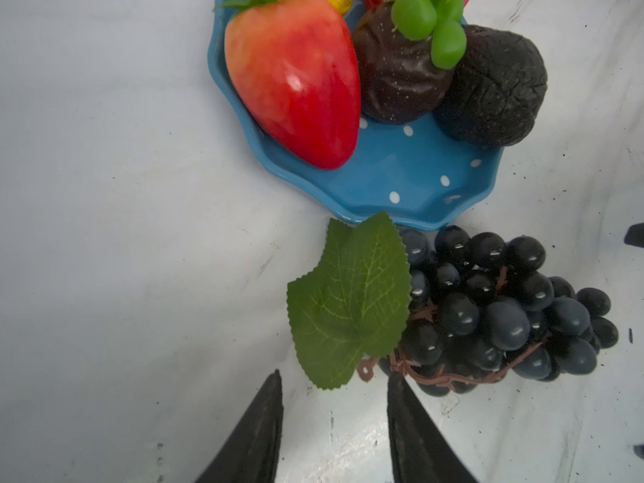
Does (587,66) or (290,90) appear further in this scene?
(587,66)

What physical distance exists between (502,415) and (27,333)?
0.24 metres

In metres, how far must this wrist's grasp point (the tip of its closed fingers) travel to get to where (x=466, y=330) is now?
0.06

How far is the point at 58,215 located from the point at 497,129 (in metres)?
0.22

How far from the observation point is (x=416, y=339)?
0.379 feet

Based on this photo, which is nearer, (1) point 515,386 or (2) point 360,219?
(2) point 360,219

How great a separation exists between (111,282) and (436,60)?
0.17 m

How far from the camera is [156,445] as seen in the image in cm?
11.6

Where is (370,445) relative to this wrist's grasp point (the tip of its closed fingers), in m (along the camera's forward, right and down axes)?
(0.041, 0.019, 0.048)

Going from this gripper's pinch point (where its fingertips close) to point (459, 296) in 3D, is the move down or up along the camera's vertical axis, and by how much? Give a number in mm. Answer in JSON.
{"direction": "up", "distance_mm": 25}

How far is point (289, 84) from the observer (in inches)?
4.22

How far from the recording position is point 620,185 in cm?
25.0

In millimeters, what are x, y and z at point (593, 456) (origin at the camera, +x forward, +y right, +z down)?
(171, 179, 133)

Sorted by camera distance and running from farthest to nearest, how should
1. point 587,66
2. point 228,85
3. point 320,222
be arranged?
point 587,66, point 320,222, point 228,85

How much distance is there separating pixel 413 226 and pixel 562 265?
0.15 m

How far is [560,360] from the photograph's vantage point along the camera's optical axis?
12.8 cm

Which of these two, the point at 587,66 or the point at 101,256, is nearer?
the point at 101,256

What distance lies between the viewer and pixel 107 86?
14.0 centimetres

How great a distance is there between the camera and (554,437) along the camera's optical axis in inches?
6.58

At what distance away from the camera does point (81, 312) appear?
4.66 inches

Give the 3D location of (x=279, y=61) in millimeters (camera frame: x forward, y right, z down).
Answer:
(104, -16, -65)

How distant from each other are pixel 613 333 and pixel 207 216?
0.24m

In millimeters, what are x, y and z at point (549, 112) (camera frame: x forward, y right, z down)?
(244, 218, -116)

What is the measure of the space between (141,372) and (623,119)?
0.48m

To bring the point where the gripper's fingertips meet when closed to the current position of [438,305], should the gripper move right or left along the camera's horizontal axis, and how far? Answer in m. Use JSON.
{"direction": "right", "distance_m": 0.050}

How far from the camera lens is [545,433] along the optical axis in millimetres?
166

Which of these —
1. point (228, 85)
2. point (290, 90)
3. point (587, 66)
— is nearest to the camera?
point (290, 90)
